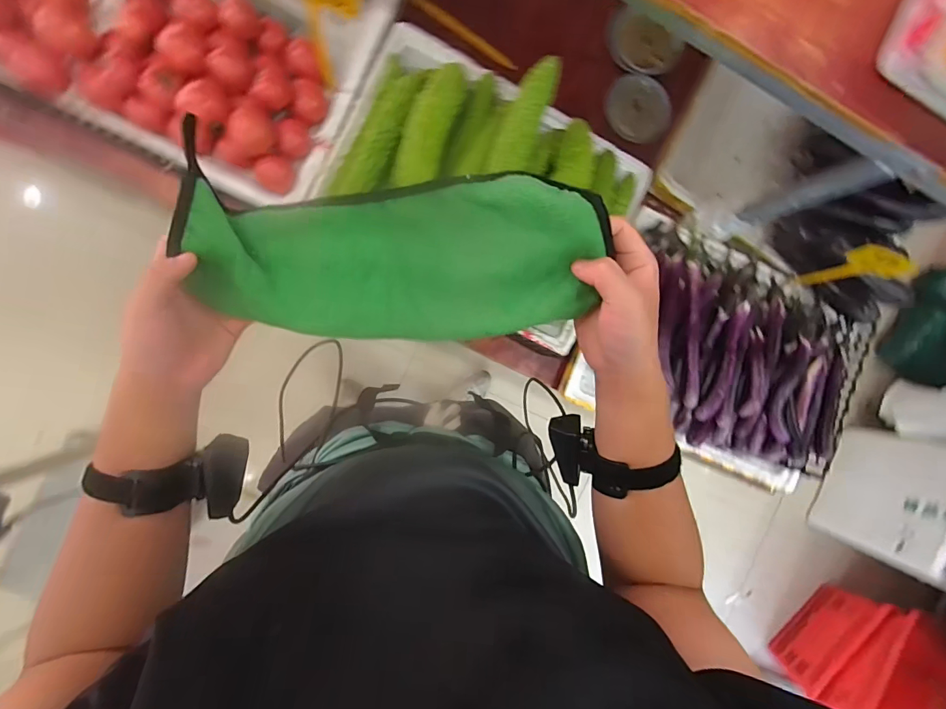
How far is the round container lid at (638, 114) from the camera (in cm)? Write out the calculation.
Edges: (638, 74), (638, 144)
Real size ≈ 15.8 cm
Size in the image = 144 - 74 = 70 px
Focal length ≈ 420 px
Depth = focal length · real size / size in the image = 420 · 15.8 / 70 = 94.8 cm
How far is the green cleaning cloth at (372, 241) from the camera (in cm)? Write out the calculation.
Edges: (169, 224), (600, 300)
Real size ≈ 35.1 cm
Size in the image = √((600 - 169)² + (300 - 224)²) = 438 px
Depth = focal length · real size / size in the image = 420 · 35.1 / 438 = 33.7 cm
